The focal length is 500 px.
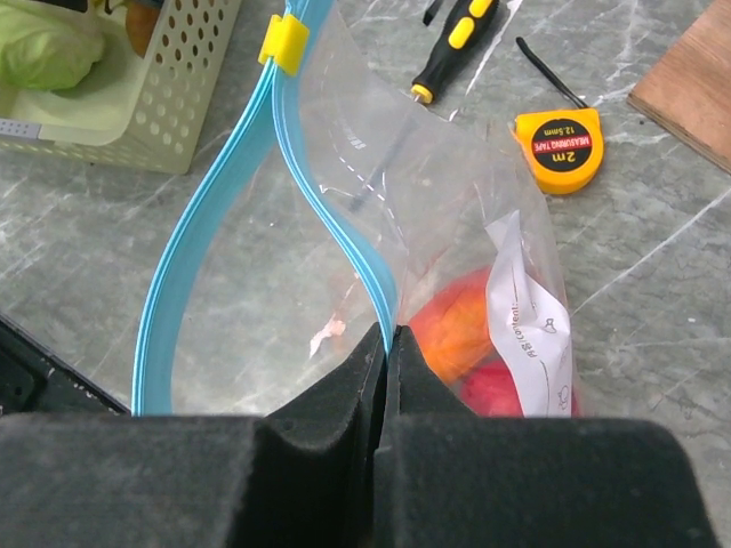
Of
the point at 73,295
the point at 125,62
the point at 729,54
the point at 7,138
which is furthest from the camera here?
the point at 125,62

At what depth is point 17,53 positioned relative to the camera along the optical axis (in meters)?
0.391

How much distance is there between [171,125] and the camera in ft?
1.205

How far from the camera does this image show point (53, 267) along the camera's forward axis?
42.7cm

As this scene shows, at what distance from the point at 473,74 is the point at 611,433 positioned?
0.384m

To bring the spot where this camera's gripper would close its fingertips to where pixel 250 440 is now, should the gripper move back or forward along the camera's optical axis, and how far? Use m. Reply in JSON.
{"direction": "back", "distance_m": 0.115}

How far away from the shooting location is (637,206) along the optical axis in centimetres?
32.3

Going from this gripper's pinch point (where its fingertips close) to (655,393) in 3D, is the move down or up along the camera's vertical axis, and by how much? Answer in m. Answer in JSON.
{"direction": "down", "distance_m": 0.058}

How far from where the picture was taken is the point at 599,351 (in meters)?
0.311

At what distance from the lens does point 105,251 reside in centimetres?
41.8

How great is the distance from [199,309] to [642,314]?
315 millimetres

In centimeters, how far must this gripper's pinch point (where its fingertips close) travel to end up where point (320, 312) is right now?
21.8

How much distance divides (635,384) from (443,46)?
271 millimetres

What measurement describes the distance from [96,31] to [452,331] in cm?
38.5

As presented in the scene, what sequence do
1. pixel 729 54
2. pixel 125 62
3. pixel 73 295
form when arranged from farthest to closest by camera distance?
pixel 125 62 → pixel 73 295 → pixel 729 54

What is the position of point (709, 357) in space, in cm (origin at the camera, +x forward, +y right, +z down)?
(29.4, 21.8, 5.3)

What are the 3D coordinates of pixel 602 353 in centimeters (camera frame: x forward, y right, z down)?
(31.0, 15.5, 5.2)

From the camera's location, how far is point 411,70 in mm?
386

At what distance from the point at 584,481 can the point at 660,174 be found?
0.360 metres

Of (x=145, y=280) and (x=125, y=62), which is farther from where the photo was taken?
(x=125, y=62)

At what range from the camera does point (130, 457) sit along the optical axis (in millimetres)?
33

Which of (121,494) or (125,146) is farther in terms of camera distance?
(125,146)

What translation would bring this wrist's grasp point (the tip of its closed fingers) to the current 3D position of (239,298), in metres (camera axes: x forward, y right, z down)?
(0.231, -0.101, 0.000)

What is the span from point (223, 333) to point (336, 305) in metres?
0.089

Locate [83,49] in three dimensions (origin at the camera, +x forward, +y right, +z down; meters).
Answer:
(0.411, -0.223, -0.179)

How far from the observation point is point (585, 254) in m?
0.325
